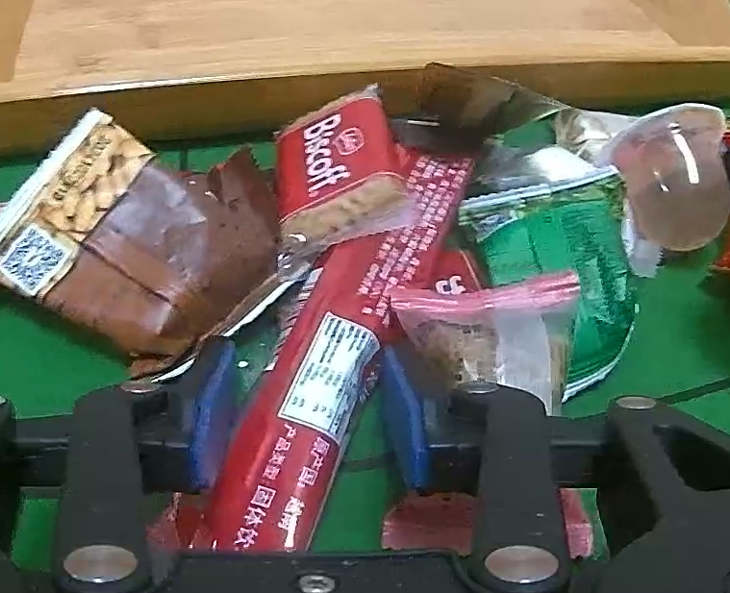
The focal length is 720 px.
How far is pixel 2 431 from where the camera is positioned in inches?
3.47

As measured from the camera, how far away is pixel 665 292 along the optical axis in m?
0.211

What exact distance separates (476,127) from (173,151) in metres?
0.100

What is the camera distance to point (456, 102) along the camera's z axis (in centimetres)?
22.9

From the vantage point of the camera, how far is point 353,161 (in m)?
0.189

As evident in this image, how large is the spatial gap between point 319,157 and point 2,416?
123 millimetres

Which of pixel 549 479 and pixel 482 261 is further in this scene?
pixel 482 261

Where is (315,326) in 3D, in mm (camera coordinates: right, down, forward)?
(-11, 7, 157)

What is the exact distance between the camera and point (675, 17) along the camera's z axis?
312mm

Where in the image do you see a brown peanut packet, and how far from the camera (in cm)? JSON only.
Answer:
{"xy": [118, 240], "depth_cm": 17.4}

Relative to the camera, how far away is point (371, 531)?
148 mm

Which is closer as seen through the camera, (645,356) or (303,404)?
(303,404)

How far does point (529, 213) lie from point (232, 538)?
0.117m

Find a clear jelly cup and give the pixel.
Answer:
[676, 183]

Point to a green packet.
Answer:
(561,259)

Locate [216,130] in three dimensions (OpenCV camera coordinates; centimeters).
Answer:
(-4.9, -5.5, 22.9)

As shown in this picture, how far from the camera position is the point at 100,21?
0.265m

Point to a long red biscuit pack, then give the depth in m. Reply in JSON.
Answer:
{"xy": [320, 394], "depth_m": 0.146}

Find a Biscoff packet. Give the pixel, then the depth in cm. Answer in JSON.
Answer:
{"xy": [335, 178], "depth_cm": 18.7}

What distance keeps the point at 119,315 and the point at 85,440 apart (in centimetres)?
8.3

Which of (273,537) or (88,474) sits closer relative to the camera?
(88,474)

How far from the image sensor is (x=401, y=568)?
0.066m
